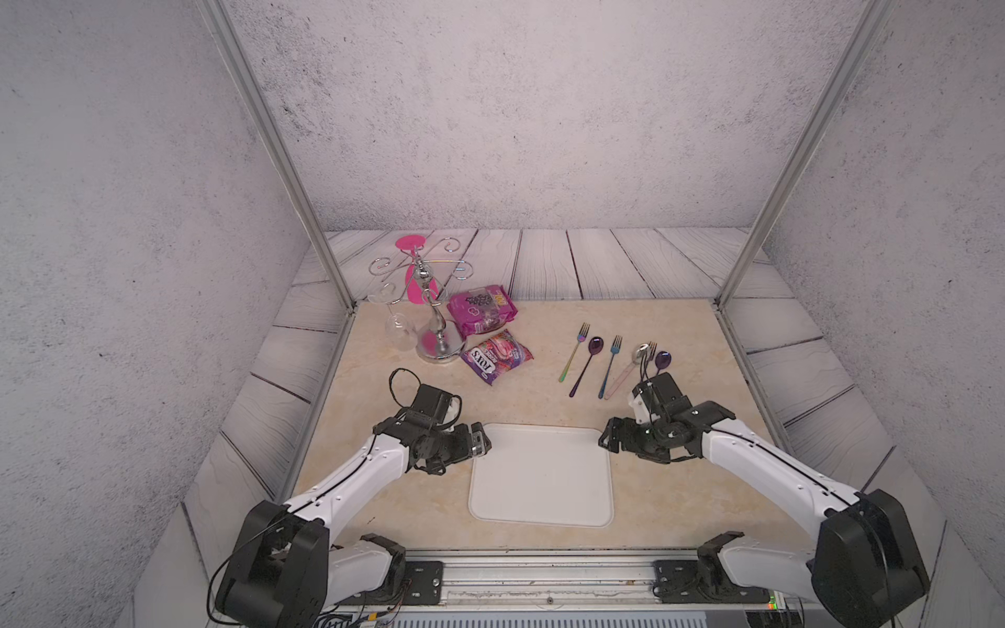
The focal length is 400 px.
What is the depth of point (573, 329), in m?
1.160
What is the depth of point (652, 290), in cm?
125.3
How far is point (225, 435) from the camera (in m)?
0.741
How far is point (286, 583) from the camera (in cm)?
40.6
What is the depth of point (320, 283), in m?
1.124
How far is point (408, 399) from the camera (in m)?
0.713
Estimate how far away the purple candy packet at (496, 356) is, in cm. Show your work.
Edge pixels: (473, 370), (518, 343)
True size ≈ 14.3 cm
Size in the image = √((518 - 473)² + (370 - 343)²) = 52 px
Distance = focal length × true size / size in the image = 400 × 14.3 / 52 = 110.0 cm
